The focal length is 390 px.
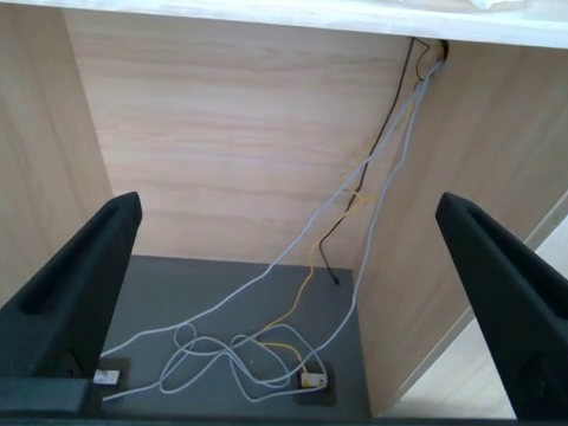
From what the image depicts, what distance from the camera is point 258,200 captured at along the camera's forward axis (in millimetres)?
1123

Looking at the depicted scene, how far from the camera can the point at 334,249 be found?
126.3 cm

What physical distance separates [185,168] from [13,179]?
435 mm

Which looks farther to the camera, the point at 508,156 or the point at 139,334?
the point at 139,334

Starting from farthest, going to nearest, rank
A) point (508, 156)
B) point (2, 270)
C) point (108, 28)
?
point (108, 28), point (2, 270), point (508, 156)

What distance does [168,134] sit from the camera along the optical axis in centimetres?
96.4

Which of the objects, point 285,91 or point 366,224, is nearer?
point 285,91

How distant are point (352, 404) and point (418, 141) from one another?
2.297 feet

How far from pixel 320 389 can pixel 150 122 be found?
0.823 m

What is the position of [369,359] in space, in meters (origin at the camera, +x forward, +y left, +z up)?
(1.092, -0.234, -0.401)

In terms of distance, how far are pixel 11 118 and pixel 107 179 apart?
410 mm

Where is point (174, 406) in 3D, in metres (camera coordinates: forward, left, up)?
(1.020, 0.287, -0.509)

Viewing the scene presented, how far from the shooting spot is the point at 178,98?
0.901m

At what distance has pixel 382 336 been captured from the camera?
3.318 feet

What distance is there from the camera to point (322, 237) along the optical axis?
1228mm

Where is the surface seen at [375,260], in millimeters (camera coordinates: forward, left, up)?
(1104, -252, -134)

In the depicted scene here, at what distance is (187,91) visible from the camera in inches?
34.95

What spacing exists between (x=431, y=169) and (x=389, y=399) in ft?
1.775

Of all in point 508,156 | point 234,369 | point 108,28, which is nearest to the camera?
point 508,156

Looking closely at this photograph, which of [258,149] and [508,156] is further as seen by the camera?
[258,149]

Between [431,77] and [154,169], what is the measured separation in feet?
2.282

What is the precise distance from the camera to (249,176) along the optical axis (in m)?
1.062

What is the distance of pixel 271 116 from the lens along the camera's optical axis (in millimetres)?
934
